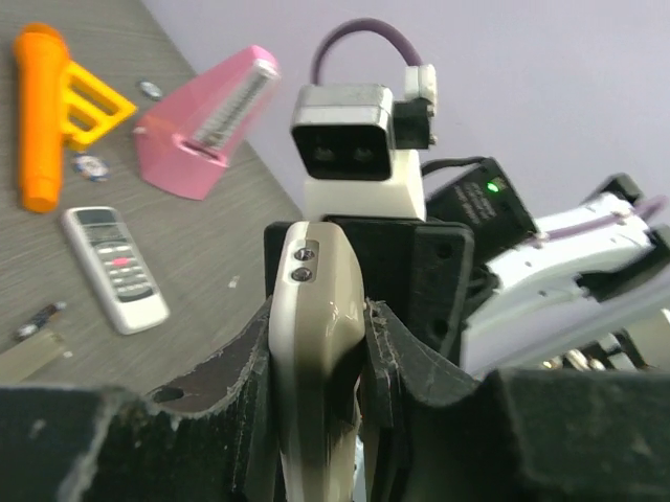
Compared to the spot at (416,198), how much farther from the lens is the spot at (621,132)? A rough figure will do.
Answer:
470 millimeters
closest to cam between the spot at (257,319) and the spot at (616,135)?
Answer:
the spot at (257,319)
Tell me if the spot at (149,339) is beyond 180 millimeters from the camera.
Answer:
yes
From the camera, how far is the spot at (608,103)? A rough figure will do.
Answer:
680 millimeters
If you stretched a string from the spot at (608,103) straight to the spot at (208,104), how long would it be? A rough figure will do.
Answer:
586 millimeters
How far is the spot at (208,104) from me, looking through this camera? A rough figure will do.
Answer:
525 millimeters
Estimate the true distance between the spot at (257,319) and the spot at (416,198). A rough figure will do.
Answer:
123 millimeters
How far does the spot at (616,135) sit from the spot at (149,339)? A rough figure will do.
Answer:
716 millimeters
